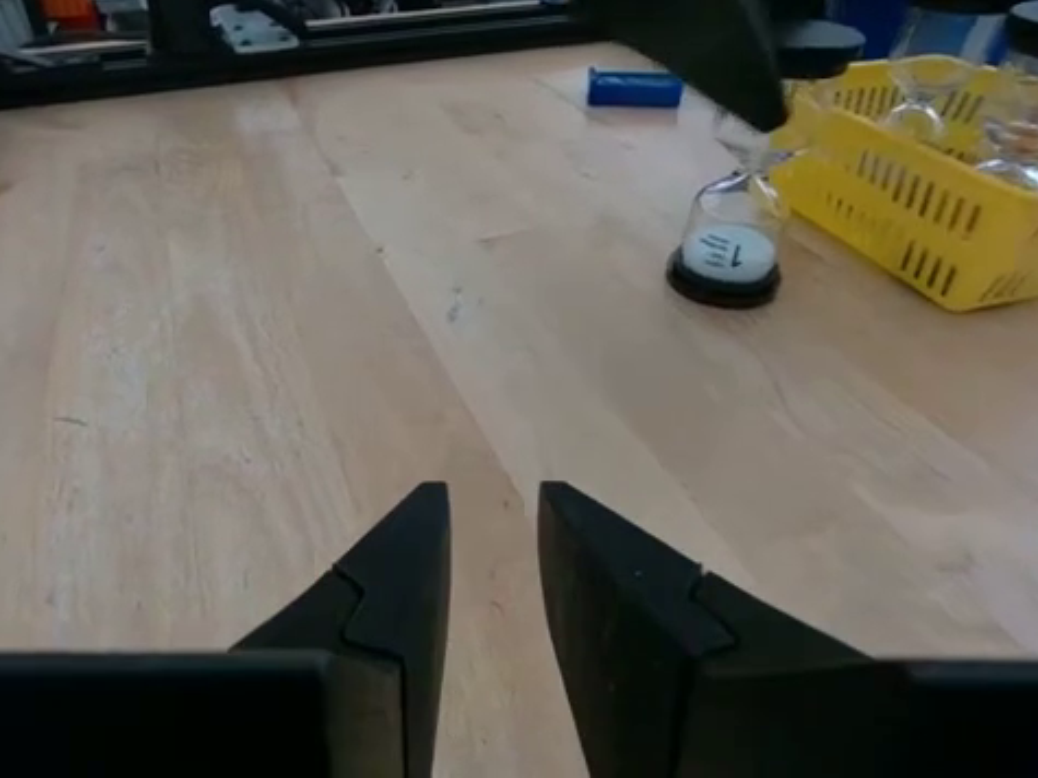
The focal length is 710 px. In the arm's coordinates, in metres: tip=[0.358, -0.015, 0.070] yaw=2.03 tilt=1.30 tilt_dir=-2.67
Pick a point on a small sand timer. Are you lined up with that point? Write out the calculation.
Small sand timer: at (726, 232)
Where the gripper would land if it went straight down: (495, 753)
Error right in the image ≈ 0.107 m
Error up in the image ≈ 0.186 m
Image right, in the arm's axes = (cos(yaw), sin(yaw)) = (cos(2.03), sin(2.03)) = (-0.443, 0.896)
Image up, in the arm's axes = (-sin(yaw), cos(yaw)) = (-0.896, -0.443)
Move = error right × image right + error up × image up = 0.107 × (-0.443, 0.896) + 0.186 × (-0.896, -0.443) = (-0.214, 0.013) m
New position = tip + move = (0.358, -0.015) + (-0.214, 0.013) = (0.144, -0.002) m
Length of the move = √((-0.214)² + 0.013²) = 0.214 m
Lined up (within 0.02 m)? 0.214 ≥ 0.02, so no
